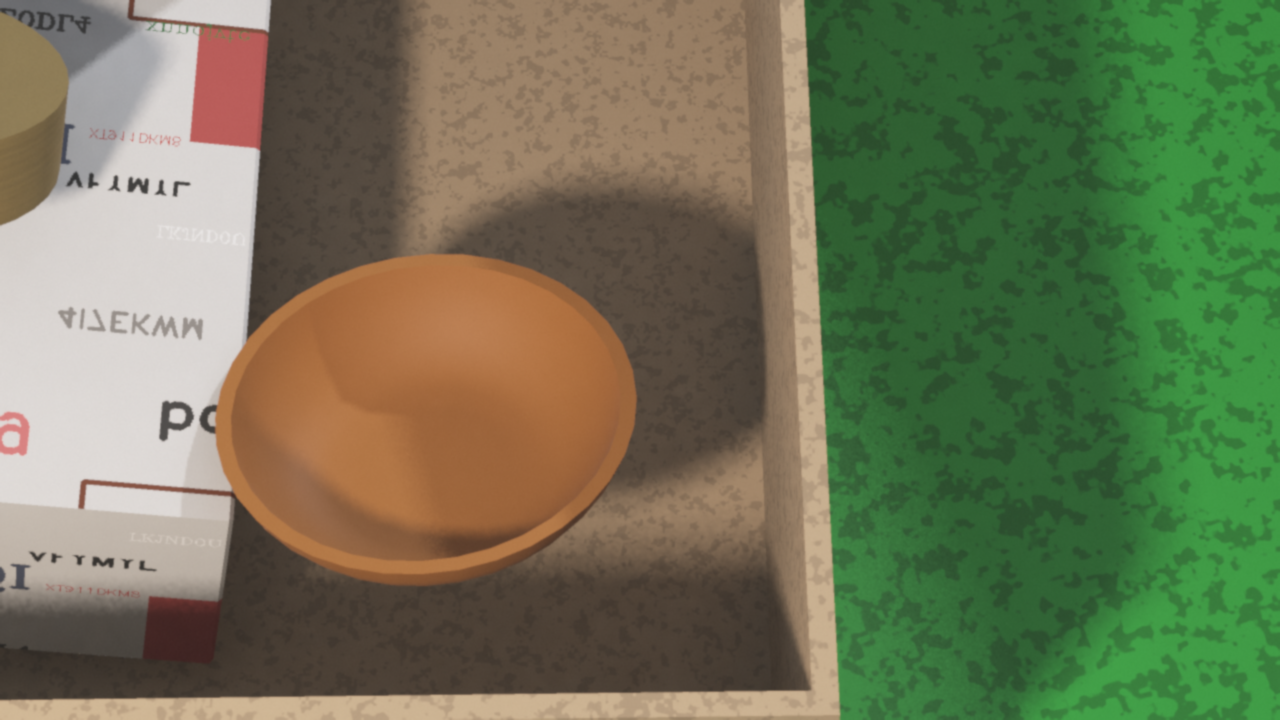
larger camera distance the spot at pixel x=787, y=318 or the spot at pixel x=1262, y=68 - the spot at pixel x=1262, y=68
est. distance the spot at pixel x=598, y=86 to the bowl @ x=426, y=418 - 5 in
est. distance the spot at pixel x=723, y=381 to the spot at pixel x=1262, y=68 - 6 in
